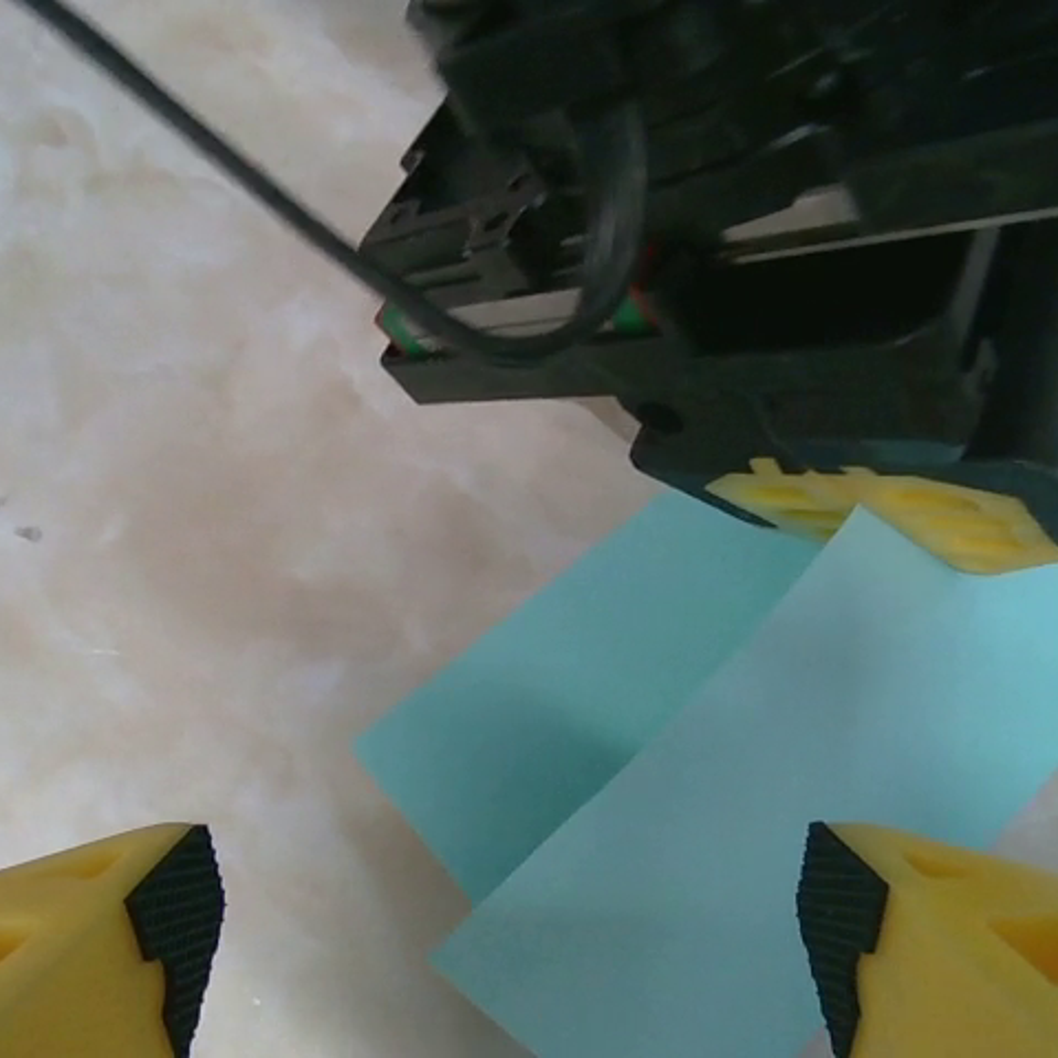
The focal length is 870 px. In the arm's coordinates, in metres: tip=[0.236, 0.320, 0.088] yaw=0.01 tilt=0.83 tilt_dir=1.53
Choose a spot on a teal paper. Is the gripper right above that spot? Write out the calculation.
Teal paper: at (519, 732)
Spot straight below the gripper: (489, 875)
Gap right in the image ≈ 0.005 m
Gap up in the image ≈ 0.027 m
Image right, in the arm's axes = (cos(yaw), sin(yaw)) = (cos(0.01), sin(0.01)) = (1.000, 0.010)
Image up, in the arm's axes = (-sin(yaw), cos(yaw)) = (-0.010, 1.000)
Move = gap right * image right + gap up * image up = 0.005 * (1.000, 0.010) + 0.027 * (-0.010, 1.000) = (0.005, 0.027) m
Target = tip + move = (0.236, 0.320) + (0.005, 0.027) = (0.241, 0.347) m
Distance to move = sqrt(0.005^2 + 0.027^2) = 0.027 m
Lined up (within 0.02 m)? 0.027 >= 0.02, so no
